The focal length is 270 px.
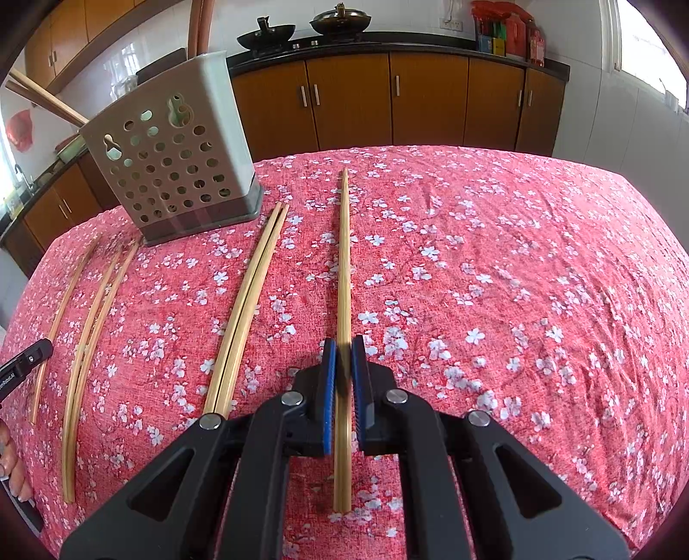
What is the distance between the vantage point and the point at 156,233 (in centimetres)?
20.3

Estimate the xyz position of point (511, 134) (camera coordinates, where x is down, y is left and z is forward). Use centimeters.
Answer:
(-84.3, -96.9, 114.3)

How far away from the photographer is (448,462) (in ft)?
0.164

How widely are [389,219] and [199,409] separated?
6.92 inches

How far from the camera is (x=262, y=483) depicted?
0.045m

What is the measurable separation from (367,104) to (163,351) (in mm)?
1277

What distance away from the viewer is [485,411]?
0.323 feet

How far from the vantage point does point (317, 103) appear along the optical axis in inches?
40.19

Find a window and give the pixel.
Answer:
[646, 38]

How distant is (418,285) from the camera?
0.495 ft

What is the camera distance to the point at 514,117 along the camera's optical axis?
1057mm

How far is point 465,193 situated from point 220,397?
239 mm

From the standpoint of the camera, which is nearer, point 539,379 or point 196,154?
point 539,379

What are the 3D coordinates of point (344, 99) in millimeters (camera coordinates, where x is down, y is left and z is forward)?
(-827, -3, 1021)

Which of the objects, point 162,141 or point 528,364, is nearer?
point 528,364

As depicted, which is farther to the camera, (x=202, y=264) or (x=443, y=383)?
(x=202, y=264)

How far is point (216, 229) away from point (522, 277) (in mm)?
240

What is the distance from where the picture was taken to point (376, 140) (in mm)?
1201
